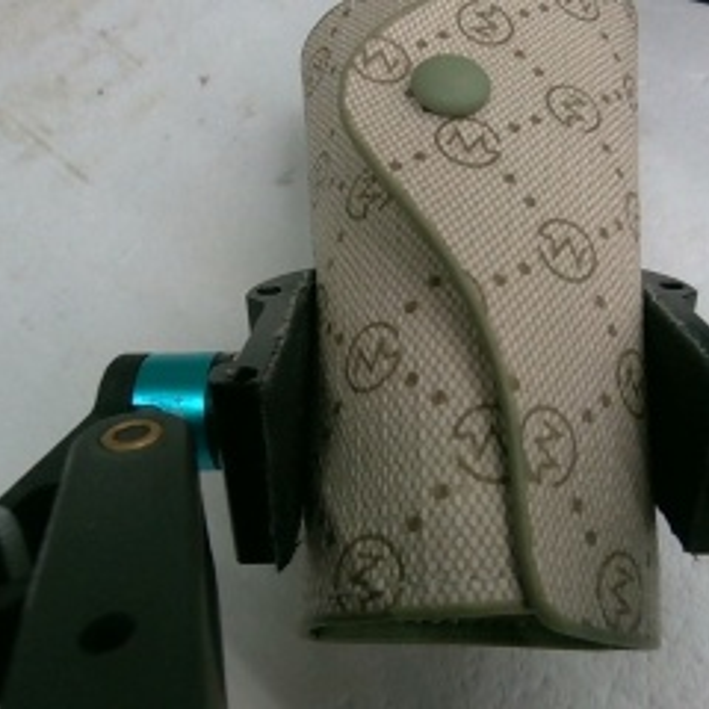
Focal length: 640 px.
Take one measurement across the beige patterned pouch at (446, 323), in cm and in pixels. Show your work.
Real size ≈ 4.3 cm
Edges: (319, 324), (638, 322)
Size in pixels = sqrt((638 - 319)^2 + (324 - 322)^2) = 319 px
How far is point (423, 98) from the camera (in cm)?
8.3
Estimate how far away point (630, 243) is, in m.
0.089
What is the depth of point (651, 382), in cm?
8.9
